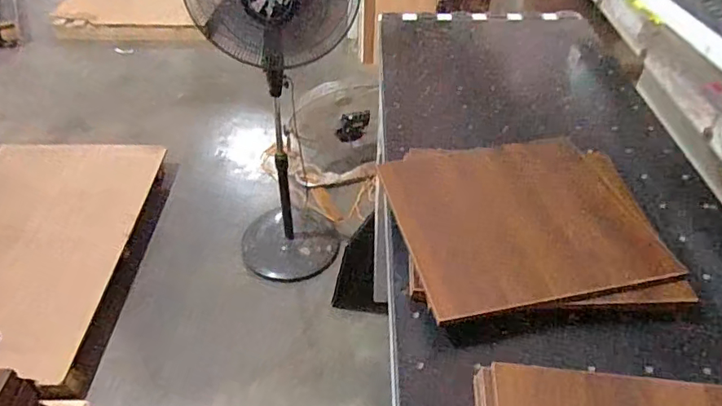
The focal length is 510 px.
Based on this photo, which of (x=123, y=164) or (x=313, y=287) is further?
(x=123, y=164)

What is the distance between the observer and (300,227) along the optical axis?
1.908m

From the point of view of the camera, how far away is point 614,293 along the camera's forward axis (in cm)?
72.3

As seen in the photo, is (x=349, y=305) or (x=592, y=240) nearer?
(x=592, y=240)

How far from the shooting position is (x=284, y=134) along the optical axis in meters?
2.085

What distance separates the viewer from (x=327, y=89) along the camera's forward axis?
208.8cm

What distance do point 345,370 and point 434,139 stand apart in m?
0.942

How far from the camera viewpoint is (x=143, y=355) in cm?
163.8

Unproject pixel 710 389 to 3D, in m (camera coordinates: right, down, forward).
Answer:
(0.411, 0.219, 0.616)

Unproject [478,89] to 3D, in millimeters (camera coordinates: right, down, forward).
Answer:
(279, -270, 1219)

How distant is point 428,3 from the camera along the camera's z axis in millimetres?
2485

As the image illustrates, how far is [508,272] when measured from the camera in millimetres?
744

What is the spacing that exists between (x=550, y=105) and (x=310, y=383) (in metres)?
1.101

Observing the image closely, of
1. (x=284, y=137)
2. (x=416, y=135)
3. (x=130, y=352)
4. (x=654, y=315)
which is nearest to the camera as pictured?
(x=654, y=315)

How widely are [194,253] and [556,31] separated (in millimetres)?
1458

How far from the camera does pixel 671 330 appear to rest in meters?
0.716

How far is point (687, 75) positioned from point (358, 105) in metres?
1.323

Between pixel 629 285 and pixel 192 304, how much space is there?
1476 mm

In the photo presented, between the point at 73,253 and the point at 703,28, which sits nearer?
the point at 703,28

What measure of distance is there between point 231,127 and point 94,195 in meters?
0.750

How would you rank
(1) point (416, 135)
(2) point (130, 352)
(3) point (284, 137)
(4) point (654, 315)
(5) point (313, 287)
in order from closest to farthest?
(4) point (654, 315), (1) point (416, 135), (2) point (130, 352), (5) point (313, 287), (3) point (284, 137)

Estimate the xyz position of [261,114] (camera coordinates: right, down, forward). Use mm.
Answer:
(-512, -457, 2622)

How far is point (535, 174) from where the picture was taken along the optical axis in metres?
0.884
